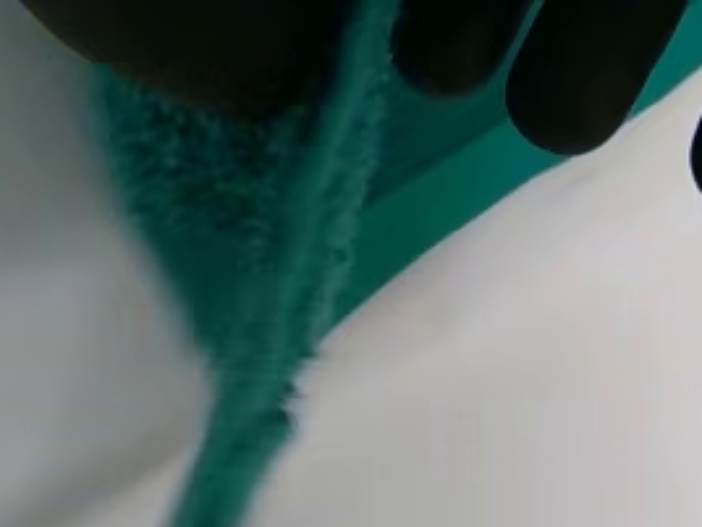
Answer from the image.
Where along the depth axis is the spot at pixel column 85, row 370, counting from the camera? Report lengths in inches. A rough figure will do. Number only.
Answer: 8
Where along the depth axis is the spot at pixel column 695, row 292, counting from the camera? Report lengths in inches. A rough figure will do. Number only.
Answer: 11
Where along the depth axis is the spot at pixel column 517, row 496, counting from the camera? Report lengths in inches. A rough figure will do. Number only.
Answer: 10
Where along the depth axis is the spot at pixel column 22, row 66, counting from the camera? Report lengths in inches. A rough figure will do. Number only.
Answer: 8
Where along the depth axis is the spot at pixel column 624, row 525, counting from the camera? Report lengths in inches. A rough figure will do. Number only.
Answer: 10
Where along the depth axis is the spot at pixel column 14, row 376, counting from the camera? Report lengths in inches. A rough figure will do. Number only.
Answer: 8
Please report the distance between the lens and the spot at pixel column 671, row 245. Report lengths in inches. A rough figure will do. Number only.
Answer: 11
